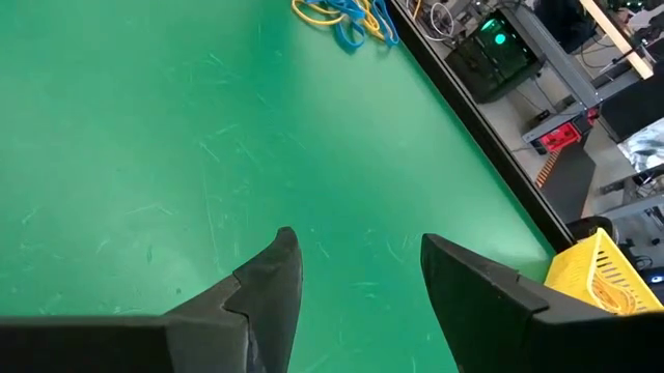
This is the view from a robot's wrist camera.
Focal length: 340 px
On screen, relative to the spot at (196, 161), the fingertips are lower.
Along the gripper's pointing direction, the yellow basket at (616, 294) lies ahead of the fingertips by 19.2 centimeters.
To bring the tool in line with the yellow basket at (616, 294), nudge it right.
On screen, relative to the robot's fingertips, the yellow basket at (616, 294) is lower.
